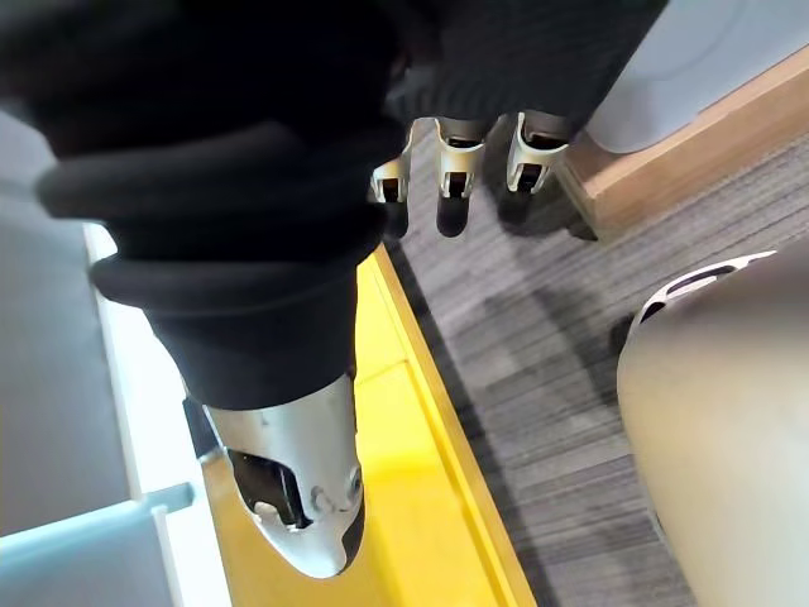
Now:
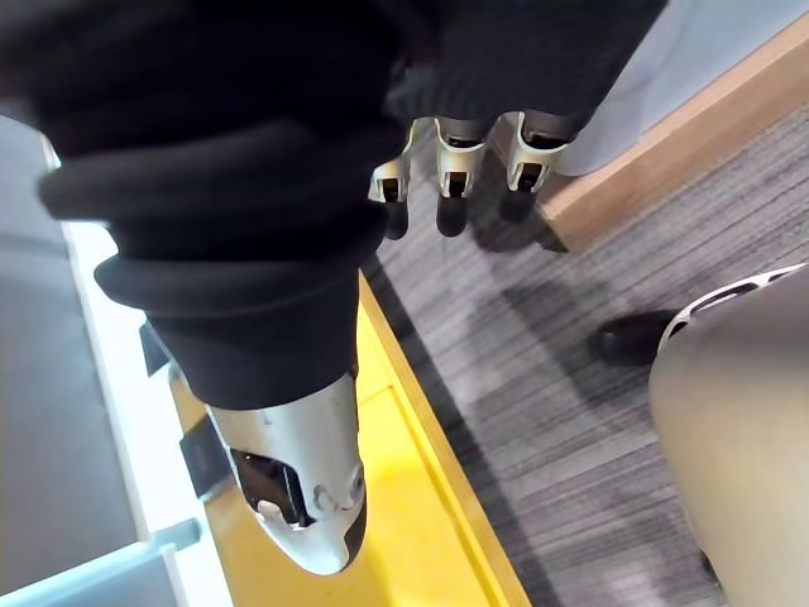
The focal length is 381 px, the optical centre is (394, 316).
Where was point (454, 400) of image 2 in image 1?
[464, 384]
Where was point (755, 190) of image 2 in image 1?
[799, 189]
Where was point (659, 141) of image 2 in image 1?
[713, 123]
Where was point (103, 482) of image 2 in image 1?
[99, 438]
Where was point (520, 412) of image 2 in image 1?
[531, 401]
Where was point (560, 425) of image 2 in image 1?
[572, 417]
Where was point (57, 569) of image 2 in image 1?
[47, 520]
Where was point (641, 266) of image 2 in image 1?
[673, 260]
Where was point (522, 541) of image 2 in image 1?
[521, 531]
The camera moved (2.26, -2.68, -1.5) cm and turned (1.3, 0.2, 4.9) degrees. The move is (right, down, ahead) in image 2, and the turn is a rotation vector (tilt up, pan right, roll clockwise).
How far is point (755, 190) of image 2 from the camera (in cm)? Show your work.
In image 1: (799, 189)
Lens distortion: too large to triangulate
Estimated depth ≈ 47.7 cm
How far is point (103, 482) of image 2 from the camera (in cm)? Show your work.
In image 1: (99, 438)
Lens distortion: small
Without the rotation = (99, 438) rotated by (-1.3, -0.2, -4.9) degrees = (106, 473)
Parallax in y = 473 - 482 = -9 px, too small to triangulate
Estimated depth ≈ 84.1 cm
